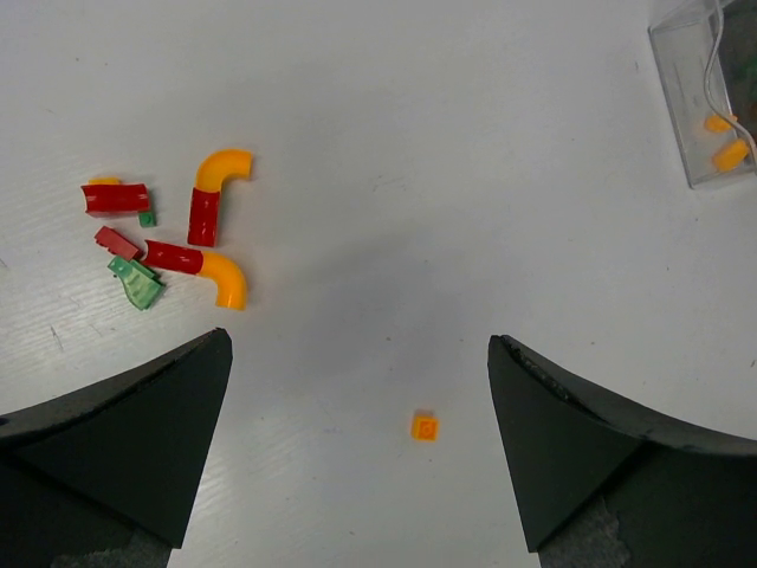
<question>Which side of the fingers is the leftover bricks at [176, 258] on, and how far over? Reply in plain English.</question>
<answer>The off-center distance of the leftover bricks at [176, 258] from the gripper centerline is 11.7 centimetres left.</answer>
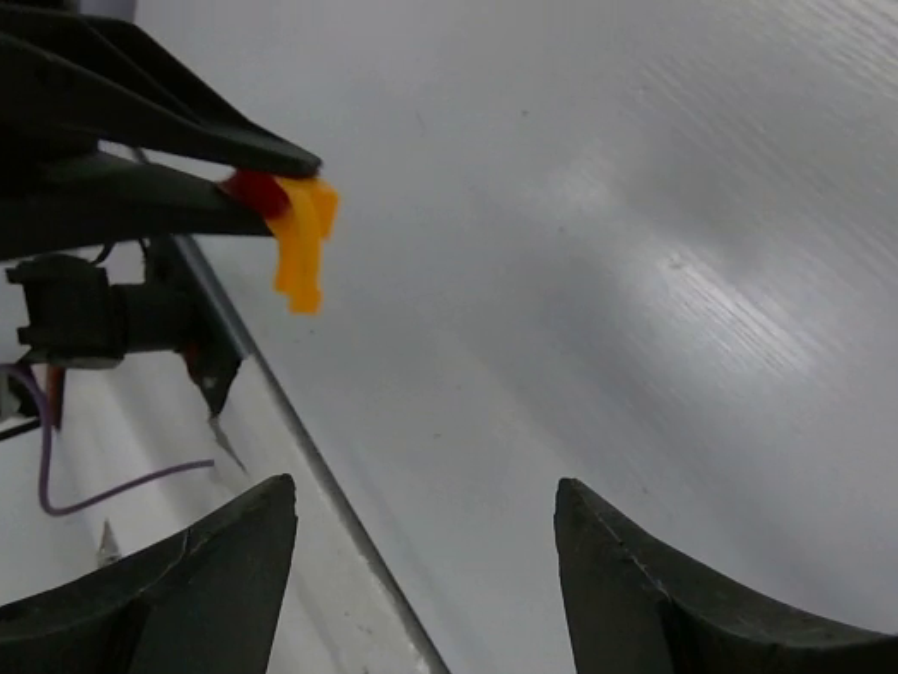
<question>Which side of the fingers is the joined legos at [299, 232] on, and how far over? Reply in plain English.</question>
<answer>The off-center distance of the joined legos at [299, 232] from the gripper centerline is 4.0 centimetres left.</answer>
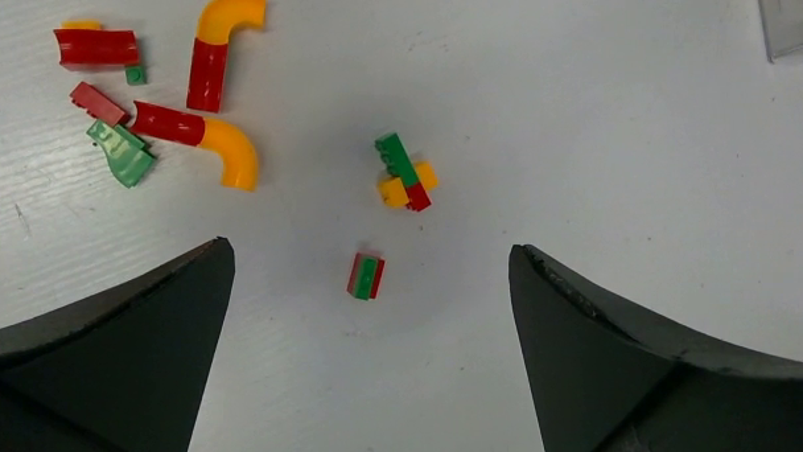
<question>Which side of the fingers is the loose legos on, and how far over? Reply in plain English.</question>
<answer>The off-center distance of the loose legos from the gripper centerline is 8.4 centimetres left.</answer>
